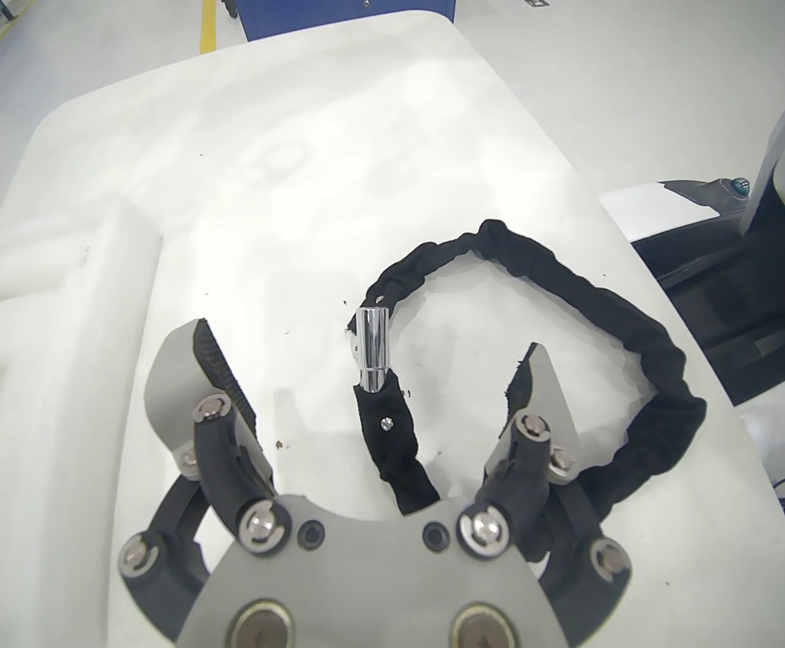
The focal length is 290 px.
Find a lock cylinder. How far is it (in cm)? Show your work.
Position in the image: (371, 354)
Endpoints: (372, 307), (372, 392)
Size in pixels = 392 − 307 = 85 px
True size ≈ 4.8 cm
Distance from the camera = focal length × true size / size in pixels = 290 × 4.8 / 85 = 16.4 cm
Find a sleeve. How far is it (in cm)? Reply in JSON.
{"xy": [614, 319], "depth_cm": 17.7}
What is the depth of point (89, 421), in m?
0.170
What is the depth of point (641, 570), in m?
0.141
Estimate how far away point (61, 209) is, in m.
0.282
